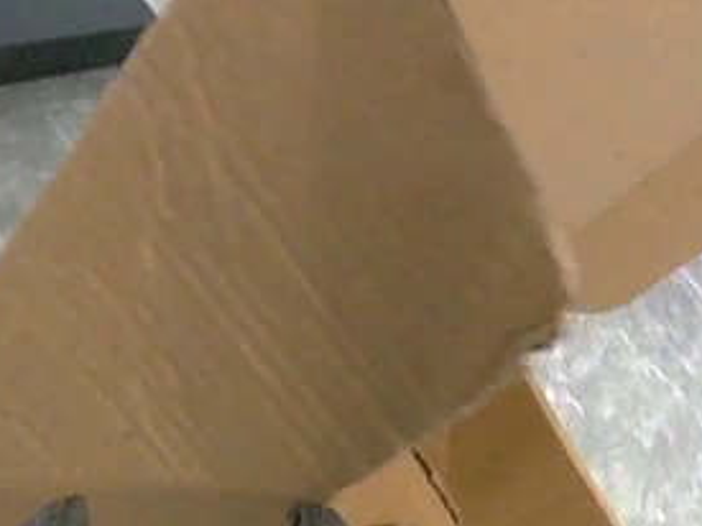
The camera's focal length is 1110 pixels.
the surface at (440,381) depth from viewpoint (millimetres) = 133
estimated depth of the surface at (256,460) (millimetres) = 149
the surface at (317,95) camera depth (millimetres) = 124
the surface at (670,289) camera distance (millimetres) = 714
more distant of the surface at (483,185) / the surface at (626,345) = surface at (626,345)
camera-to-surface at (131,307) distance (millimetres) = 146
Euclidean the surface at (131,307)–the surface at (256,460) (millimetres) = 27
